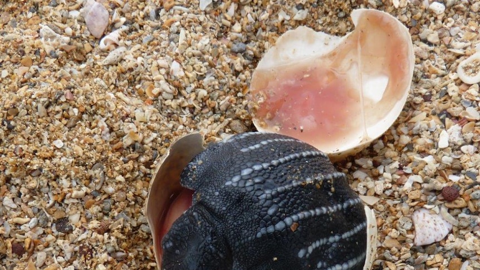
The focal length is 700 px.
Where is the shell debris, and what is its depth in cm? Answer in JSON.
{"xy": [429, 227], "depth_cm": 18.4}
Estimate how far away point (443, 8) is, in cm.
20.5
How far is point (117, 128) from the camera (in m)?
0.18
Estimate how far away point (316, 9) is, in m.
0.21
